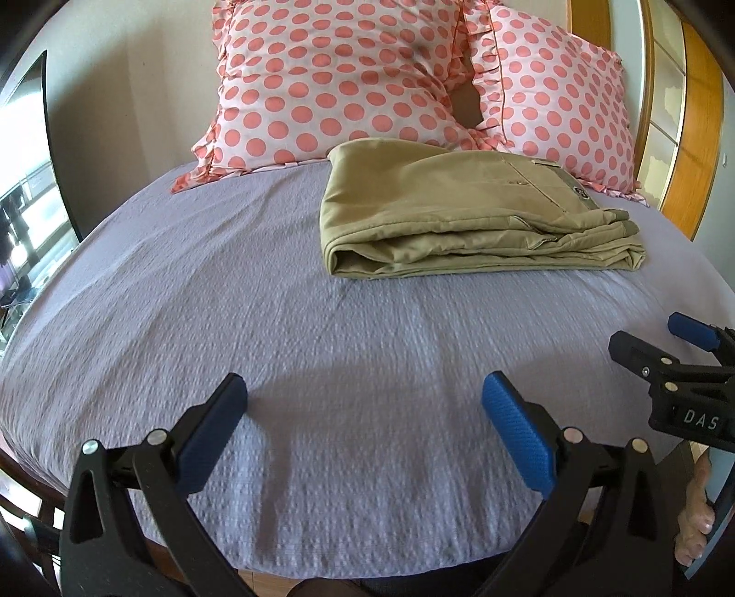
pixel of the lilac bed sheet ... (276, 322)
